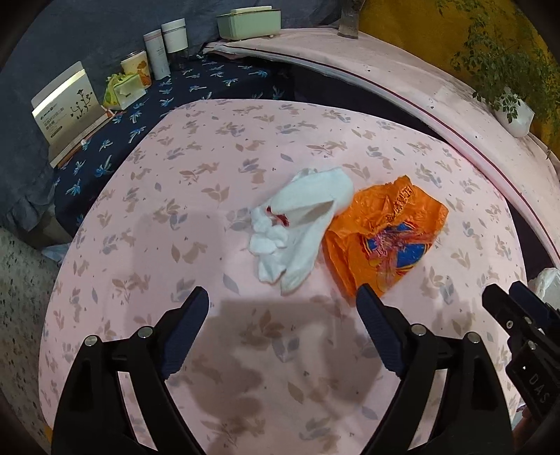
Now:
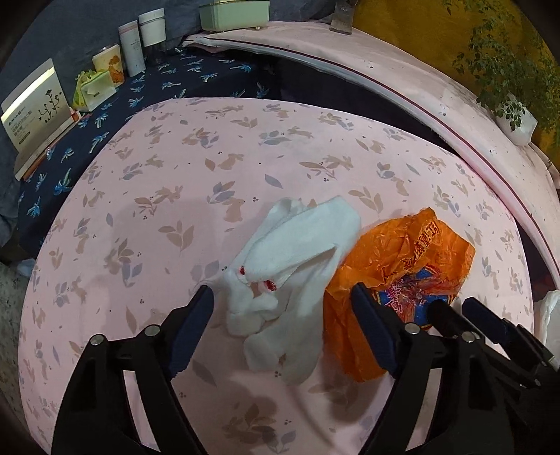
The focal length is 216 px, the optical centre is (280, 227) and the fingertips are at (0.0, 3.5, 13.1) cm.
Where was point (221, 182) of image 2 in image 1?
[249, 159]
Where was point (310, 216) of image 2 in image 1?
[315, 177]
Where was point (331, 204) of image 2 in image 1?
[331, 172]
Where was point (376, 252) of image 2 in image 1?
[363, 210]
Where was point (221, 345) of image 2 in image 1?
[244, 261]
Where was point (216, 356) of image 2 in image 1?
[240, 270]
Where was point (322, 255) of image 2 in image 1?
[324, 205]
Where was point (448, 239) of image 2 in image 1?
[423, 201]
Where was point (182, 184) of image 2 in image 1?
[218, 161]
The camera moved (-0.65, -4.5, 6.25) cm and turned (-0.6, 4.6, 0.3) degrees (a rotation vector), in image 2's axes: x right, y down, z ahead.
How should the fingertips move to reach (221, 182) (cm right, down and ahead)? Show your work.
In image 1: (249, 159)
Lens distortion: too large to triangulate
Estimated depth ≈ 18.3 cm
Right of the camera ≈ -5.2 cm
Down from the camera ≈ -4.0 cm
From the fingertips = (right, down, depth) − fingertips = (-5.2, -4.0, 18.3) − (0.0, 3.5, 13.1) = (-5.2, -7.5, 5.2) cm
Between the fingers? no
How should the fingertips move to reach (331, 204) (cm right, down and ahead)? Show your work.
In image 1: (331, 172)
Lens distortion: too large to triangulate
Estimated depth ≈ 12.4 cm
Right of the camera = (x − centre x) × depth ÷ focal length = (331 − 280) × 12.4 ÷ 216 = 2.9 cm
Down from the camera = (y − centre y) × depth ÷ focal length = (204 − 227) × 12.4 ÷ 216 = -1.3 cm
From the fingertips = (right, down, depth) − fingertips = (2.9, -1.3, 12.4) − (0.0, 3.5, 13.1) = (2.9, -4.8, -0.7) cm
Between the fingers? no
